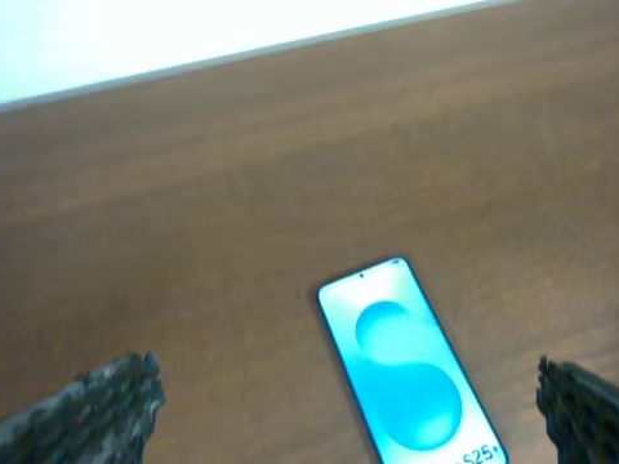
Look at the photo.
Identify whether the phone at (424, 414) is left or right of the gripper in the image.
1: left
2: right
2
camera to the phone distance pls
1: 0.273 metres
2: 0.159 metres
3: 0.471 metres
1
